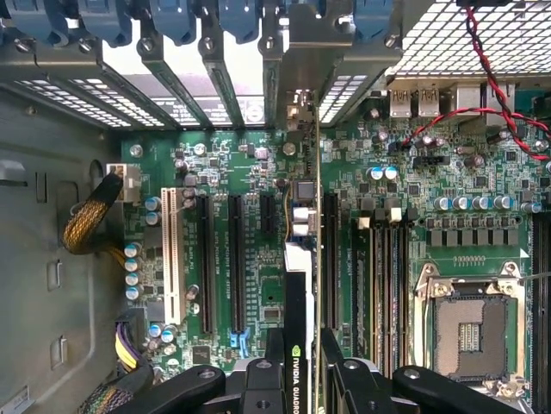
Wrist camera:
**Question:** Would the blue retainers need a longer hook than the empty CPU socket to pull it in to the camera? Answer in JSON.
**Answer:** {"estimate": "no"}

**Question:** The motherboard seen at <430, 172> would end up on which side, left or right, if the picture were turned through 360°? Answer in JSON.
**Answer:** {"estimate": "right"}

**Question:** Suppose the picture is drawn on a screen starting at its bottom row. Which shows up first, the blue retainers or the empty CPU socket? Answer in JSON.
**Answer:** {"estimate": "the empty CPU socket"}

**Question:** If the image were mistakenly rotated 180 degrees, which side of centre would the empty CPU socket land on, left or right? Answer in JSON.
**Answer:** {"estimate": "left"}

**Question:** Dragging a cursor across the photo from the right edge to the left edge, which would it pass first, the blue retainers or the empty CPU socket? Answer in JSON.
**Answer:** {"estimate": "the empty CPU socket"}

